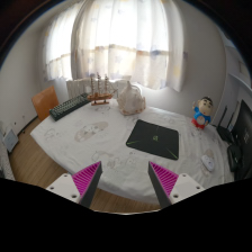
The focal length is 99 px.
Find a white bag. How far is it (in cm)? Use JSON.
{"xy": [131, 99], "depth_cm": 56.8}
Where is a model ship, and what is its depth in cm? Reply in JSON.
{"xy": [101, 90], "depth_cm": 65.1}
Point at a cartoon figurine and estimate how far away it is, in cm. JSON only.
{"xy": [203, 114], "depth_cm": 47.6}
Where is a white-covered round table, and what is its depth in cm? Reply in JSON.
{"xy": [101, 141], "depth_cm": 44.0}
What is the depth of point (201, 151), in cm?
40.0
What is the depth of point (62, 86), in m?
1.206
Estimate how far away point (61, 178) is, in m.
0.082
